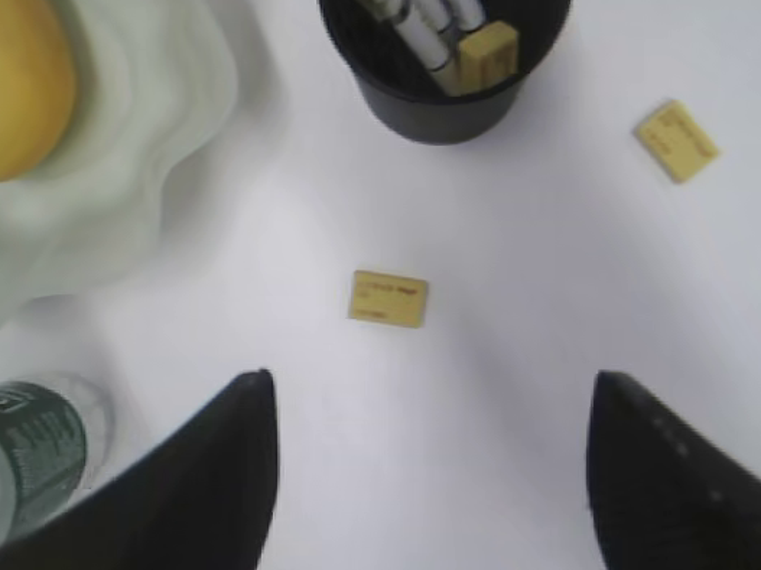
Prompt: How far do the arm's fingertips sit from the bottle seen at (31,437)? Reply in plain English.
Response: That's about 19.7cm.

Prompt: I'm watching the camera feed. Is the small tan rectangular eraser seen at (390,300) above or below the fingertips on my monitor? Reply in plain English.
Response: In the photo, the small tan rectangular eraser seen at (390,300) is above the fingertips.

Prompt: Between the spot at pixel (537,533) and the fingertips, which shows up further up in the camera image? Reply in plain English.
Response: In the camera image, the fingertips appear further up.

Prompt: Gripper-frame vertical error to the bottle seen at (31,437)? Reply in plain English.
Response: Shift 8.4cm down.

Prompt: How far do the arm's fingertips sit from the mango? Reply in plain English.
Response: That's about 24.3cm.

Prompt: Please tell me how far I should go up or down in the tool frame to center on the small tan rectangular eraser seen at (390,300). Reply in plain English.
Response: It's 6.5cm down in the gripper's frame.

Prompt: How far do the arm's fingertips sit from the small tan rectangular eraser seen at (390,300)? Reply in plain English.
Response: That's about 19.3cm.

